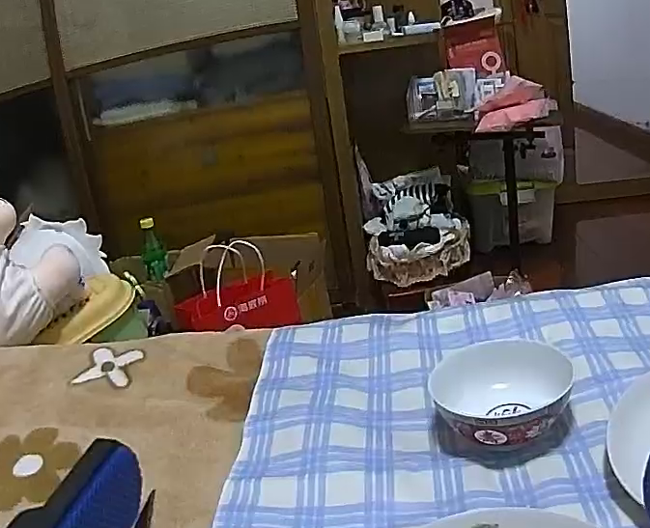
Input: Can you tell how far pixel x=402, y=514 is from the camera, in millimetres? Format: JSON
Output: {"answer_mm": 380}
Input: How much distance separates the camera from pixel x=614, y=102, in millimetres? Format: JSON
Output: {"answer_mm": 1999}
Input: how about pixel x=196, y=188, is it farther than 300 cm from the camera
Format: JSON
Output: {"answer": false}
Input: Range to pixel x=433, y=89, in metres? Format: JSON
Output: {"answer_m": 1.473}
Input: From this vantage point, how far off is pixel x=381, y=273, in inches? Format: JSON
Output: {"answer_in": 57.9}
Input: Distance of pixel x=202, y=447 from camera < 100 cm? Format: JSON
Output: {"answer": true}
